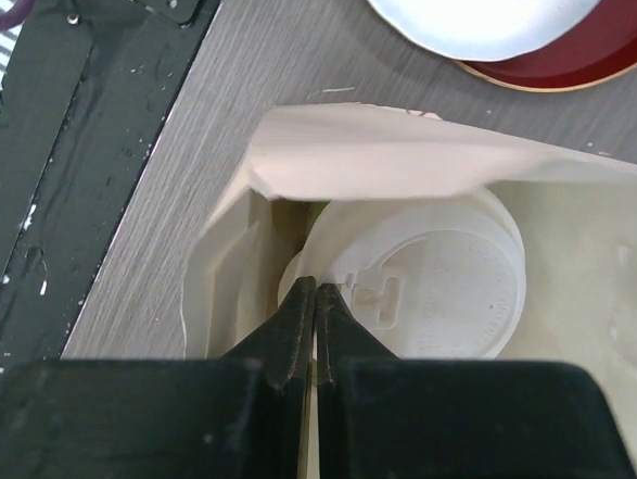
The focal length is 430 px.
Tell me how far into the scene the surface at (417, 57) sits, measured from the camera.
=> 32.0 centimeters
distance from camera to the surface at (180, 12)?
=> 28.4 centimeters
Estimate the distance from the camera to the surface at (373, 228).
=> 13.7 centimeters
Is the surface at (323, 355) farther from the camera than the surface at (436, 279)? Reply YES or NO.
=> NO
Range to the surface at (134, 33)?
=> 28.9 centimeters
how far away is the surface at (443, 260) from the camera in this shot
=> 14.4 centimeters
